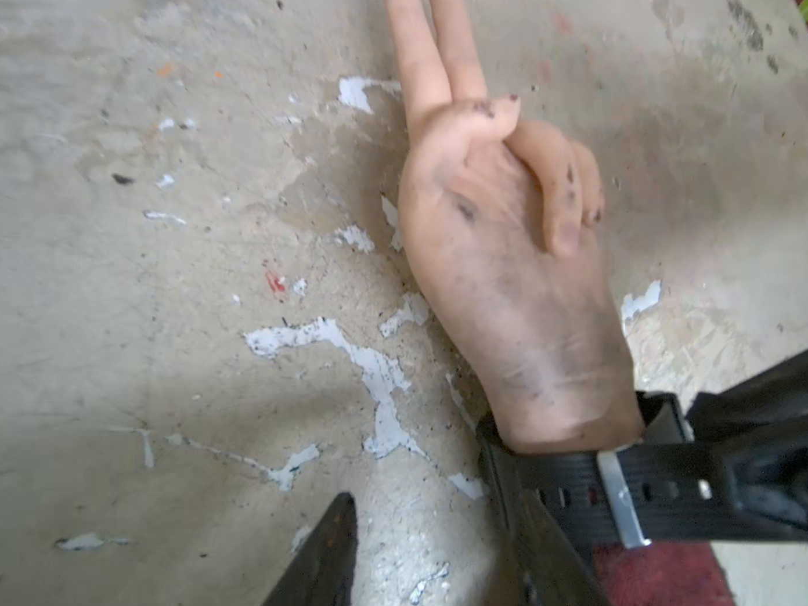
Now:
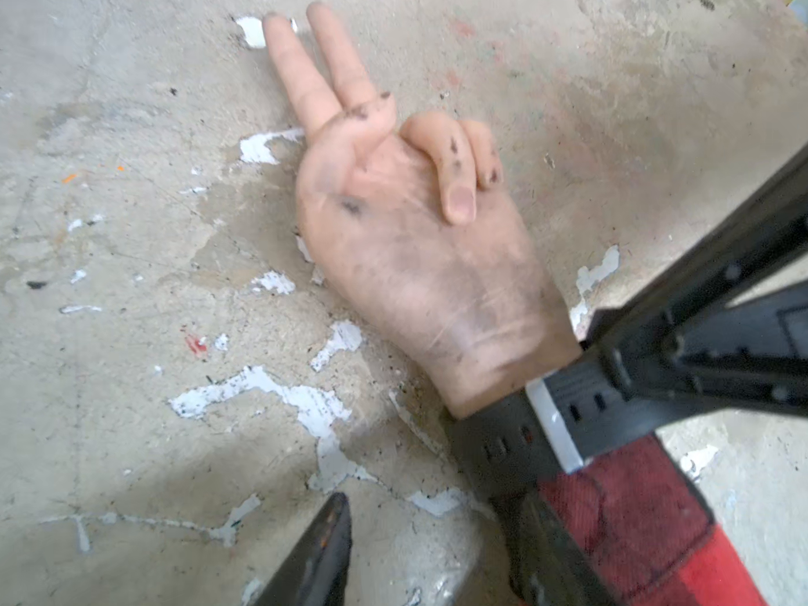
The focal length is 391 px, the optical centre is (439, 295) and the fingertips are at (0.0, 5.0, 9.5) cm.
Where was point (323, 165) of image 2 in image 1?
[442, 157]
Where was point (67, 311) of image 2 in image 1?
[151, 216]
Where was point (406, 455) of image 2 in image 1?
[453, 437]
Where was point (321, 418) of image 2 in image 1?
[383, 384]
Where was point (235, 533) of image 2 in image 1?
[292, 478]
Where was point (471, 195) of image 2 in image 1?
[576, 230]
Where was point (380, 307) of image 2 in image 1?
[471, 322]
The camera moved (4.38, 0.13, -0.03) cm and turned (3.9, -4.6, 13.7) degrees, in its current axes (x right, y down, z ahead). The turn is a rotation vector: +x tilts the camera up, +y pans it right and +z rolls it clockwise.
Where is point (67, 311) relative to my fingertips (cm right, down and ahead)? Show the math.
Match in image 1: (151, 216)
Lens distortion: small
Without the rotation = (151, 216) rotated by (-3.9, 4.6, -13.7) degrees = (191, 309)
Disparity in x = 191 − 67 = 124 px
Pixels from centre = 191 − 439 = -248 px
Depth = (focal length × move right − pixels from centre × move ahead) ÷ disparity = (391 × 4.38 − (-248) × (-0.03)) ÷ 124 = (1712.58 − 7.44) ÷ 124 = 1705.14 ÷ 124 = 13.8 cm
Right of the camera = (x − centre x) × depth ÷ focal length = (67 − 439) × 13.8 ÷ 391 = -13.1 cm
Down from the camera = (y − centre y) × depth ÷ focal length = (311 − 295) × 13.8 ÷ 391 = 0.6 cm
From the fingertips = (right, down, depth) − fingertips = (-13.1, 0.6, 13.8) − (0.0, 5.0, 9.5) = (-13.1, -4.4, 4.3) cm
Between the fingers? no
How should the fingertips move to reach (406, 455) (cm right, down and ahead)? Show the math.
Match in image 1: (453, 437)
Lens distortion: small
Without the rotation = (453, 437) rotated by (-3.9, 4.6, -13.7) degrees = (523, 458)
Disparity in x = 523 − 406 = 117 px
Pixels from centre = 523 − 439 = 84 px
Depth = (focal length × move right − pixels from centre × move ahead) ÷ disparity = (391 × 4.38 − 84 × (-0.03)) ÷ 117 = (1712.58 − (-2.52)) ÷ 117 = 1715.1 ÷ 117 = 14.7 cm
Right of the camera ≈ -1.2 cm
Down from the camera ≈ 5.6 cm
From the fingertips = (right, down, depth) − fingertips = (-1.2, 5.6, 14.7) − (0.0, 5.0, 9.5) = (-1.2, 0.6, 5.2) cm
Between the fingers? no
